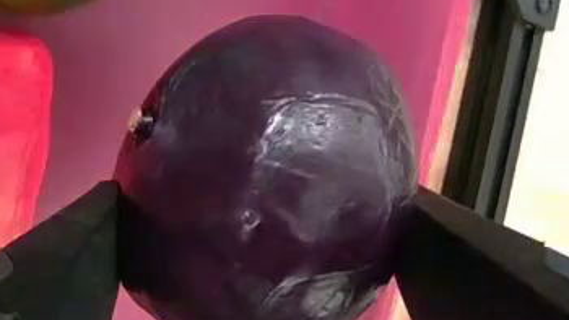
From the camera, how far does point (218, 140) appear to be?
0.279 ft

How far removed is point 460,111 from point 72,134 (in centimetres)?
16.7

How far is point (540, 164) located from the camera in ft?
0.91

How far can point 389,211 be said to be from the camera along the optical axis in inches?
3.64

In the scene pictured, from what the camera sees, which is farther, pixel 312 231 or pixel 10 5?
pixel 10 5

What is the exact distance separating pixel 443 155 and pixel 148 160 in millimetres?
180

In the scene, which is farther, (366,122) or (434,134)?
(434,134)

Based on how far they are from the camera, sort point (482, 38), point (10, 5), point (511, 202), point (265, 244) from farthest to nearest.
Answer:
1. point (511, 202)
2. point (482, 38)
3. point (10, 5)
4. point (265, 244)

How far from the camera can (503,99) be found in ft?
0.80

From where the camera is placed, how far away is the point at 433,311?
0.306 feet

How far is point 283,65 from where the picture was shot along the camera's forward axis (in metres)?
0.09

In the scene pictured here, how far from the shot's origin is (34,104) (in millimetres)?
134

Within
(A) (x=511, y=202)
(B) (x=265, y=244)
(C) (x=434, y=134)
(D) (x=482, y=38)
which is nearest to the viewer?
(B) (x=265, y=244)

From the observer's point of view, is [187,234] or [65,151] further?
[65,151]

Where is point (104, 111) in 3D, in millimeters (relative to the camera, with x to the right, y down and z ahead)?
(-61, -16, 171)

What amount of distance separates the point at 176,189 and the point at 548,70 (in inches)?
9.57

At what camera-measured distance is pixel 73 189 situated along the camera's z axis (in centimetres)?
17.0

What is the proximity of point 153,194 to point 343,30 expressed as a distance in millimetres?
128

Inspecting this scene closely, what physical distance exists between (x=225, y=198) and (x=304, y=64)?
26 mm

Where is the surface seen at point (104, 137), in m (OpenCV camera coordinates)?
(-0.061, -0.008, 0.173)

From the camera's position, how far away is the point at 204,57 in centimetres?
9.1

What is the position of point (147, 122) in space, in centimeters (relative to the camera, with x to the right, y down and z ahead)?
(-2.5, -0.7, 9.3)

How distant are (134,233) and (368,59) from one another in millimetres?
52
